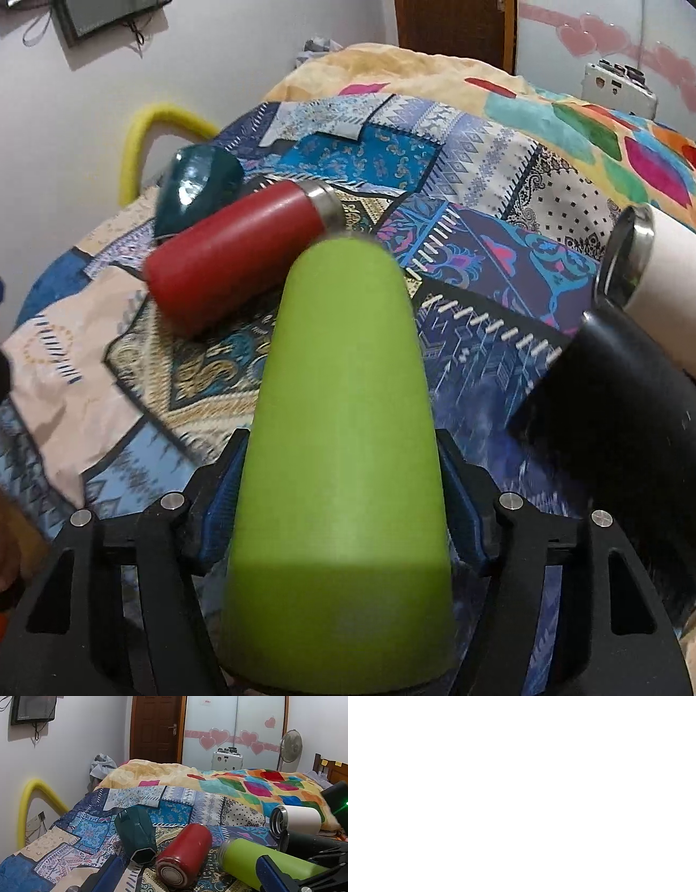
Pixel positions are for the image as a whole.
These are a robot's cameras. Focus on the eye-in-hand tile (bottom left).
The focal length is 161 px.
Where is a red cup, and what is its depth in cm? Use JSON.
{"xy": [185, 858], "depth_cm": 20.3}
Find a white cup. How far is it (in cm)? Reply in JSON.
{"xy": [297, 820], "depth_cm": 31.1}
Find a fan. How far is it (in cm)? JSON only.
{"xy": [292, 743], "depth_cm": 149.6}
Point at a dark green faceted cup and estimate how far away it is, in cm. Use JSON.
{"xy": [135, 836], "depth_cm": 24.4}
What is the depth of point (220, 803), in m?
0.600
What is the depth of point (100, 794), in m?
0.630
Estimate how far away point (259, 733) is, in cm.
193.6
